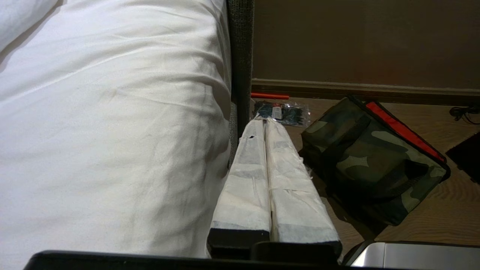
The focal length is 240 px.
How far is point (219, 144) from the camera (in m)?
0.298
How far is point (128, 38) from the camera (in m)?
0.234
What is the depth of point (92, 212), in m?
0.151
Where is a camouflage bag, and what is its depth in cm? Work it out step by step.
Location: (380, 169)
Endpoints: (327, 111), (416, 205)
Size in the image = sqrt((416 - 327)**2 + (205 - 111)**2) = 129 px
Real size ~ 29.9 cm
Distance from the camera = focal length * real size / size in the image = 240 * 29.9 / 129 = 55.6 cm
